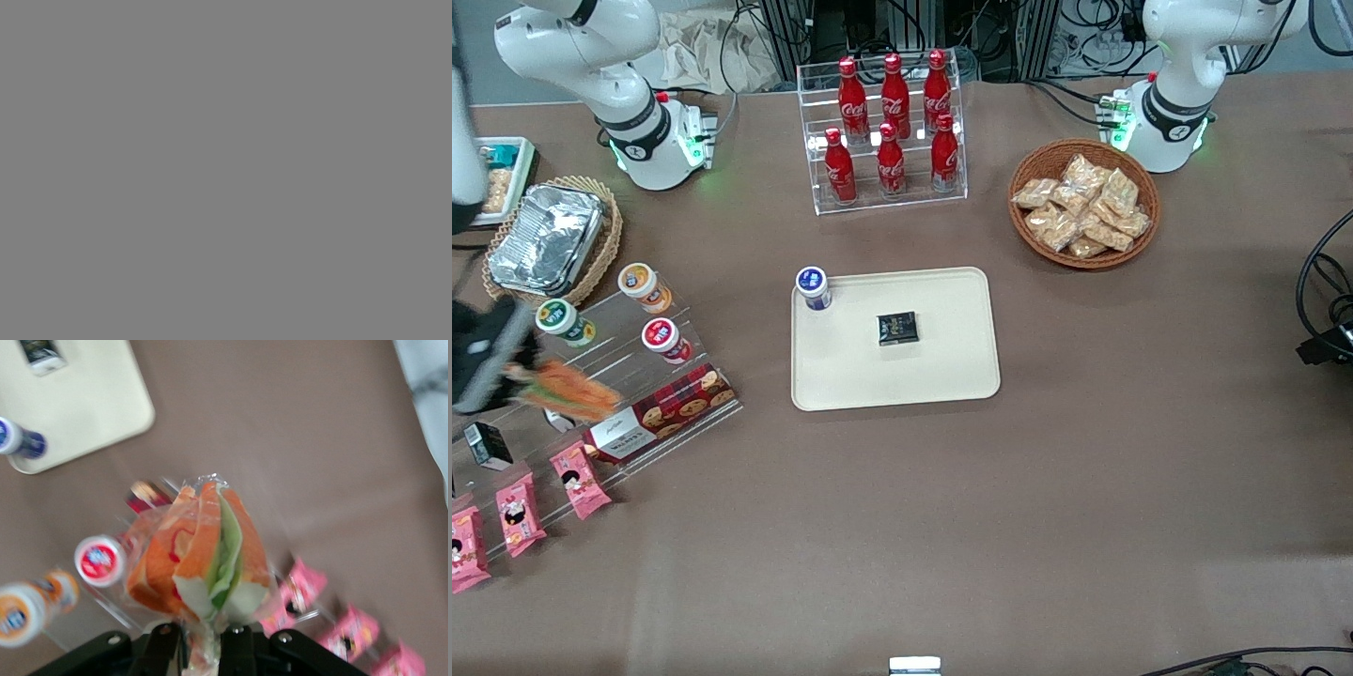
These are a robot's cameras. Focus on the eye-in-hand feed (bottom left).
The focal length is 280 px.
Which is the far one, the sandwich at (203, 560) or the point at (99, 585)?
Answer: The point at (99, 585).
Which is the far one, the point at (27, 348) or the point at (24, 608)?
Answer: The point at (27, 348).
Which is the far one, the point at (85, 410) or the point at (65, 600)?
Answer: The point at (85, 410).
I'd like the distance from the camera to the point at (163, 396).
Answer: About 501 mm.
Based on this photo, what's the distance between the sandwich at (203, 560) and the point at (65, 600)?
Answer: About 291 mm.
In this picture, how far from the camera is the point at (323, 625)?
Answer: About 497 mm.
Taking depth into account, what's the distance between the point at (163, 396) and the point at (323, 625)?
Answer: About 496 mm.
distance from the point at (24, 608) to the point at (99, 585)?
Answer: About 78 mm.
